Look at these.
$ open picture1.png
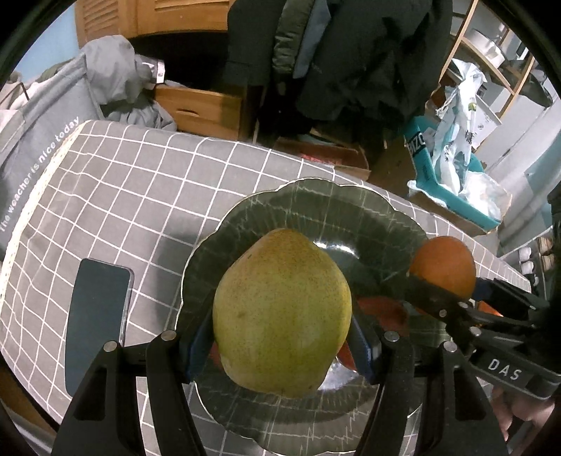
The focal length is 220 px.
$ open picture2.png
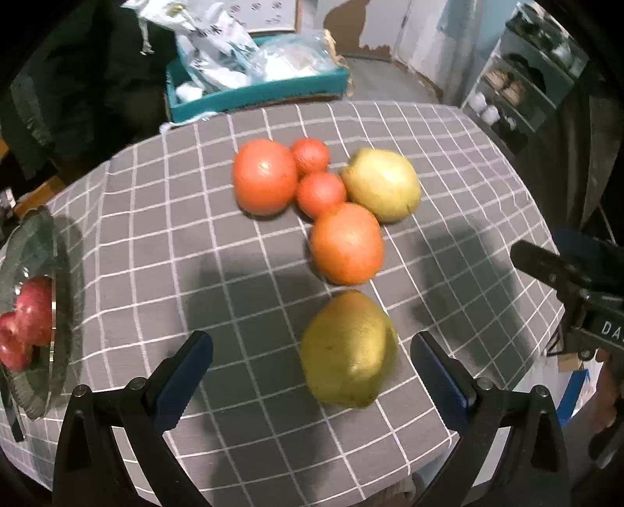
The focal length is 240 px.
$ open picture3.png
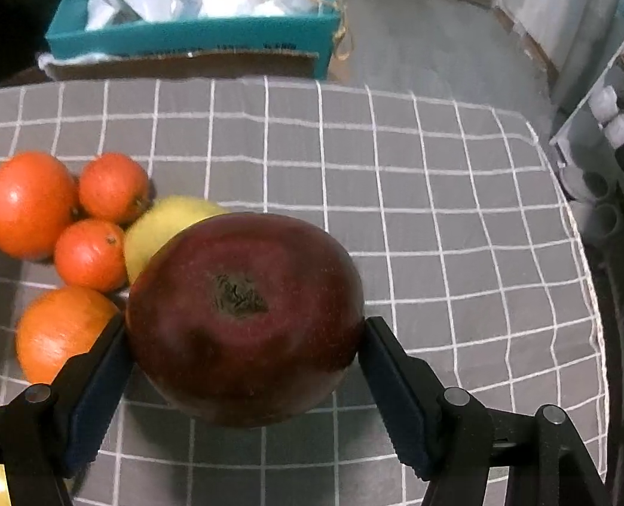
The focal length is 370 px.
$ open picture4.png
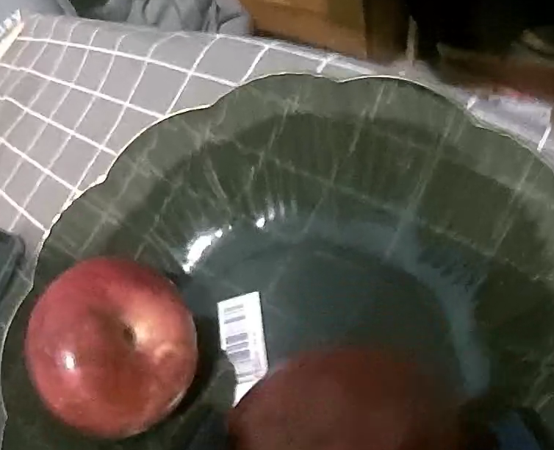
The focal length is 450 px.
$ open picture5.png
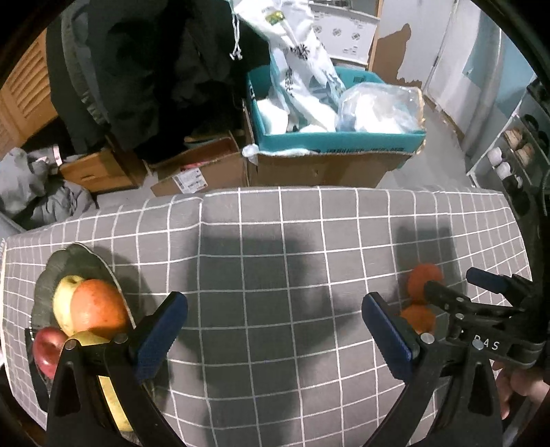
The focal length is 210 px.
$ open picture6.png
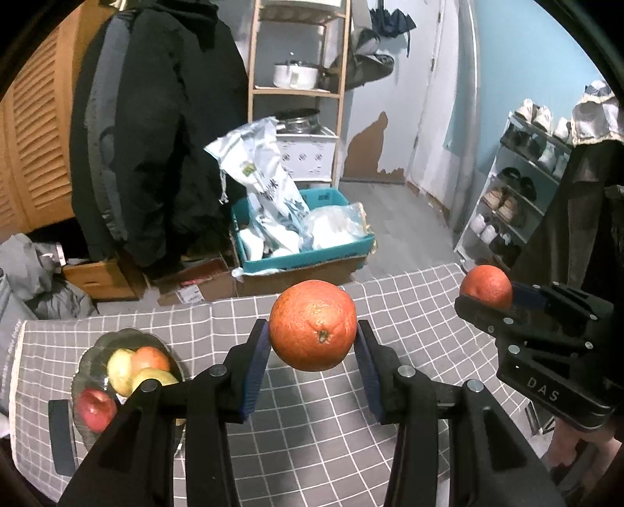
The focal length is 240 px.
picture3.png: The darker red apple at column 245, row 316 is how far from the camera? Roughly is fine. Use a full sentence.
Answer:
The distance from the camera to the darker red apple at column 245, row 316 comes out to 8 cm.
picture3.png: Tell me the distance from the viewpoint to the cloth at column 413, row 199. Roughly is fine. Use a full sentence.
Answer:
In camera coordinates, the cloth at column 413, row 199 has a depth of 26 cm.
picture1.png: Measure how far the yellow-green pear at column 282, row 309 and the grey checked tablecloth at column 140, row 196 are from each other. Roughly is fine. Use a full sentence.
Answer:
The actual distance between the yellow-green pear at column 282, row 309 and the grey checked tablecloth at column 140, row 196 is close to 22 cm.
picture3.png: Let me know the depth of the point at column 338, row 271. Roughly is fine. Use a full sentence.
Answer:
The distance from the camera to the point at column 338, row 271 is 10 cm.
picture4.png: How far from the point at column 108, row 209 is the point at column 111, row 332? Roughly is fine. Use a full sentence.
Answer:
A straight line from the point at column 111, row 332 to the point at column 108, row 209 would be 9 cm long.
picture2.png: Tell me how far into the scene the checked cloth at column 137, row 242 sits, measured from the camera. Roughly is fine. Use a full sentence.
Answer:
The z-distance from the camera to the checked cloth at column 137, row 242 is 18 cm.
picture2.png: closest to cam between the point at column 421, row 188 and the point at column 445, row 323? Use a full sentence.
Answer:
Of the point at column 421, row 188 and the point at column 445, row 323, nearest the camera position is the point at column 445, row 323.
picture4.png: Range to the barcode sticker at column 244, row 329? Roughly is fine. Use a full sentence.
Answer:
The barcode sticker at column 244, row 329 is at a depth of 20 cm.
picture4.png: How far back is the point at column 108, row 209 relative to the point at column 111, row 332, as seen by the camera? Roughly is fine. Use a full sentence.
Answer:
Measured from the camera, the point at column 108, row 209 sits behind the point at column 111, row 332 by 7 cm.
